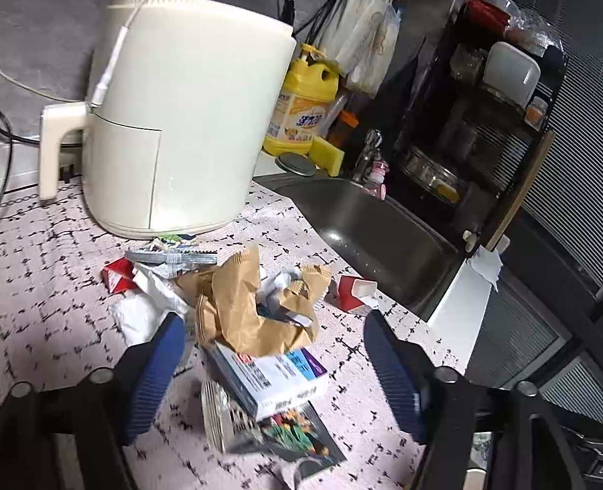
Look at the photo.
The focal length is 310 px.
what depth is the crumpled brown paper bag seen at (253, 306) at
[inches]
8.9
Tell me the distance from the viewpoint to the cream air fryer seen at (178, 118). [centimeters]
23.2
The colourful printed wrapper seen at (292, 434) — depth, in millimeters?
189
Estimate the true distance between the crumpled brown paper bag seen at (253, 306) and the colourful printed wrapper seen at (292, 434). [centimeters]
10.2
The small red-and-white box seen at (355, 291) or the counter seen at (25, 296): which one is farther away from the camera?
small red-and-white box
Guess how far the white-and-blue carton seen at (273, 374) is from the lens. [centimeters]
20.2
